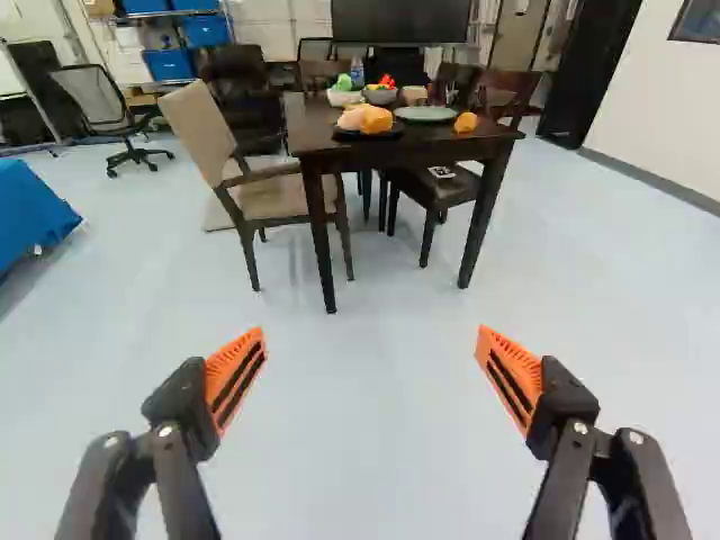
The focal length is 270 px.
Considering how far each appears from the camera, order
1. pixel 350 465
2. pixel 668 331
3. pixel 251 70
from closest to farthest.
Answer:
pixel 350 465, pixel 668 331, pixel 251 70

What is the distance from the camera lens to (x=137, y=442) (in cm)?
10.4

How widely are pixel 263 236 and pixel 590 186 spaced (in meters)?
2.838

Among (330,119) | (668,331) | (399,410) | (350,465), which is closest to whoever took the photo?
(350,465)

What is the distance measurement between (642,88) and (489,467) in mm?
3621

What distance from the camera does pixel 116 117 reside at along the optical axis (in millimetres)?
2395

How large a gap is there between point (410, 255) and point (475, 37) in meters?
4.380

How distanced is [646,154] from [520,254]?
2244 mm

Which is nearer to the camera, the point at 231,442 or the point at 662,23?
the point at 231,442

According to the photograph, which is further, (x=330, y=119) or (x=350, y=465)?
(x=330, y=119)

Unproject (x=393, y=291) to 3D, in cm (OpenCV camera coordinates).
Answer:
(11.6, 5.1, 137.2)

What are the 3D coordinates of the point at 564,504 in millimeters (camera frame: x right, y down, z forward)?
(61, 70, 82)

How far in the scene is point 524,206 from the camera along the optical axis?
211.7cm

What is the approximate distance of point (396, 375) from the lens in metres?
1.035

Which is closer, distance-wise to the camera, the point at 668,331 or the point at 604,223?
the point at 668,331

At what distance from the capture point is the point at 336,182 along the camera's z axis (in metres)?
1.164

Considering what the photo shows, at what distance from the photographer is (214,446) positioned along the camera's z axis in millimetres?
120

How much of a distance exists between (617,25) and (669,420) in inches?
139.78

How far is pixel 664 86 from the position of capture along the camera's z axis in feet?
7.412

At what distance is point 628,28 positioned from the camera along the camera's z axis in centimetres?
239.9

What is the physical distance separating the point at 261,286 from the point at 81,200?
2.147 meters

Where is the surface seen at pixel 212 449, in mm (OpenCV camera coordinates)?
(-71, 76, 120)

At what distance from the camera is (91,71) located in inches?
80.47
